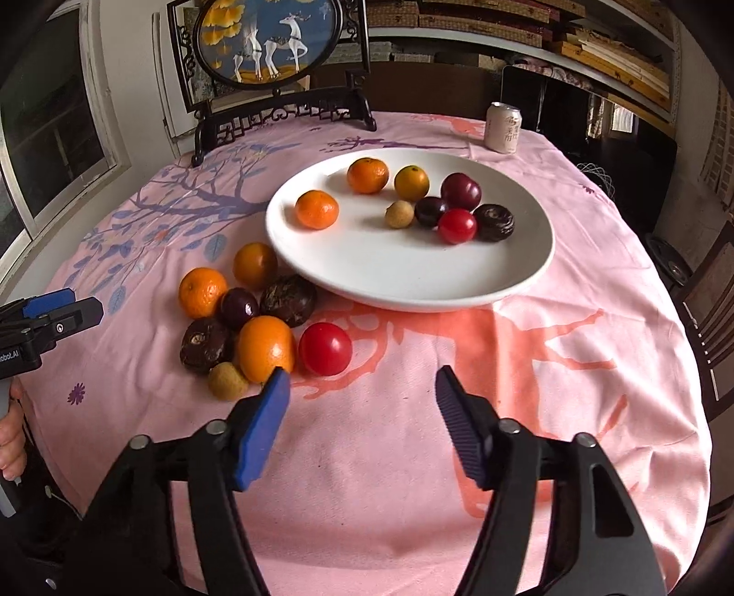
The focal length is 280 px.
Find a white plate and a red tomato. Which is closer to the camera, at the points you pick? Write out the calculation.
White plate: pixel (370, 263), depth ≈ 21.7 cm
Red tomato: pixel (325, 346), depth ≈ 14.9 cm
Comparison: 14.9 < 21.7
Answer: red tomato
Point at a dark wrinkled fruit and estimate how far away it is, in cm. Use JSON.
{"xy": [289, 299], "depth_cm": 17.8}
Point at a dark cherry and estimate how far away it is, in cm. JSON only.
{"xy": [429, 210], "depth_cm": 23.0}
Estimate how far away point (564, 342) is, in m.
0.162
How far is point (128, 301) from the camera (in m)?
0.211
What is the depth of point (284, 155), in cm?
39.6
